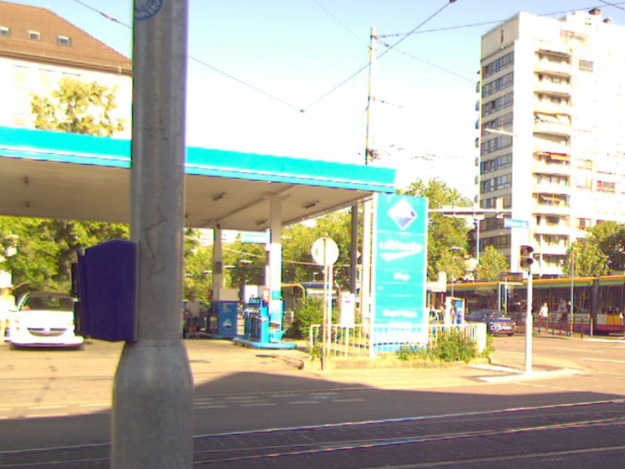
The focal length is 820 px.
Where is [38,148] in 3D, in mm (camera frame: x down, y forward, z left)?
(-1897, 22049, 6278)

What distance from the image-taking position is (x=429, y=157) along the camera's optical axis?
33.3m

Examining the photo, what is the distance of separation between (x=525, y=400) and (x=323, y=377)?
572 cm

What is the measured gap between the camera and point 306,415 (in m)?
10.1

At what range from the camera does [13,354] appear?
19668mm

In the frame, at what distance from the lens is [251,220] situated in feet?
123

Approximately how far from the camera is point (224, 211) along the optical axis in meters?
33.8

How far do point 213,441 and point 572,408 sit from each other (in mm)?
4652

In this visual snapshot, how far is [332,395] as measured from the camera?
1289 centimetres

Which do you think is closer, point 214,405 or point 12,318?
point 214,405

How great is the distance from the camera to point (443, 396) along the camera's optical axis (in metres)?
12.3

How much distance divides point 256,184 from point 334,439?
18437 mm

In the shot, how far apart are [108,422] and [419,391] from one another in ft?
16.7

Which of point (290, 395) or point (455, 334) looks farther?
point (455, 334)

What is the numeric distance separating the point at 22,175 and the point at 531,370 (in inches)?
627

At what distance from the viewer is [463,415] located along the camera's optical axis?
967cm

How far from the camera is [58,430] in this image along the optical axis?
362 inches

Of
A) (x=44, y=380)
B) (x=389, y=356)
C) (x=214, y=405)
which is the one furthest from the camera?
(x=389, y=356)

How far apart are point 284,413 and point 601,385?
5.99m

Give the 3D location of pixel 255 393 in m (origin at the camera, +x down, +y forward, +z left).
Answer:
(2.45, 13.59, 0.86)

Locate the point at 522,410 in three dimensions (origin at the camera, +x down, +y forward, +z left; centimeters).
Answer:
(215, 1009, -263)

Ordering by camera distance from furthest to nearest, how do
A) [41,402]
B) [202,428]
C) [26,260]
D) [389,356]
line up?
[26,260] → [389,356] → [41,402] → [202,428]

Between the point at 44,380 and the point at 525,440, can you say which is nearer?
the point at 525,440
